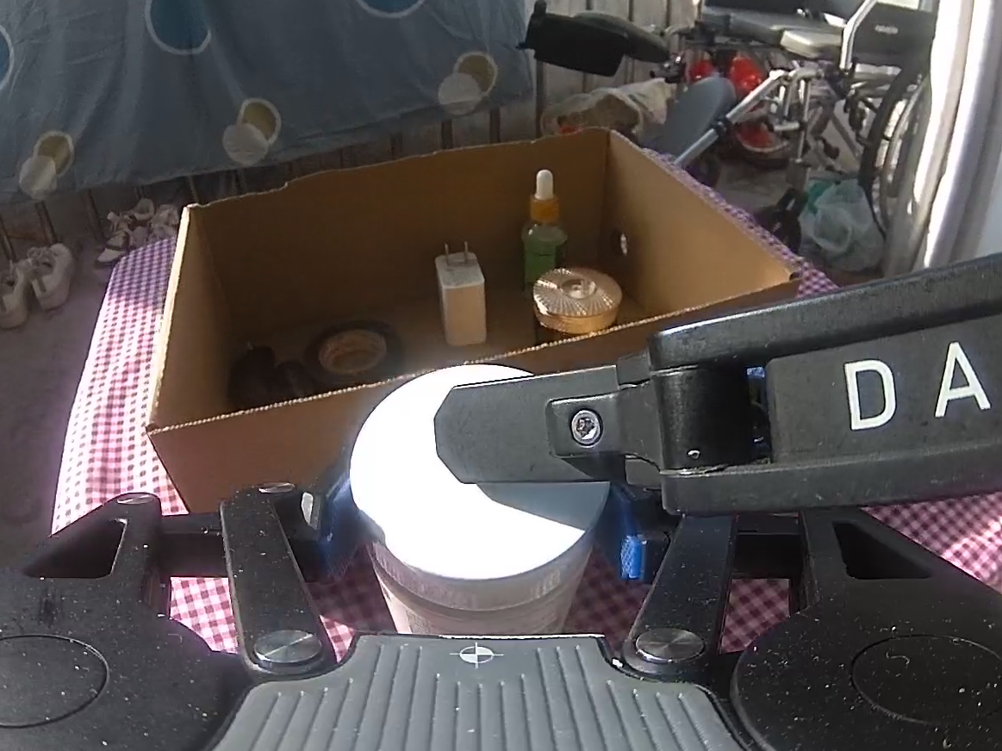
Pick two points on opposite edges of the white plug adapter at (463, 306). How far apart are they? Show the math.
Physical size ≈ 5.9 cm
Edge pixels: (456, 252), (469, 345)
Size in pixels = √((469 - 456)² + (345 - 252)²) = 94 px
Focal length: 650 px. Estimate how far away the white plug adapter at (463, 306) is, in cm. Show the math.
Depth = focal length · physical size / size in pixels = 650 · 5.9 / 94 = 40.8 cm
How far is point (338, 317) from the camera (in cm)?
43.7
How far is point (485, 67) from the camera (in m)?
1.547
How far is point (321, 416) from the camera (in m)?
0.231
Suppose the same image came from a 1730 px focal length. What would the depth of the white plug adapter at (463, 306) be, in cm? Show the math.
Depth = focal length · physical size / size in pixels = 1730 · 5.9 / 94 = 108.6 cm
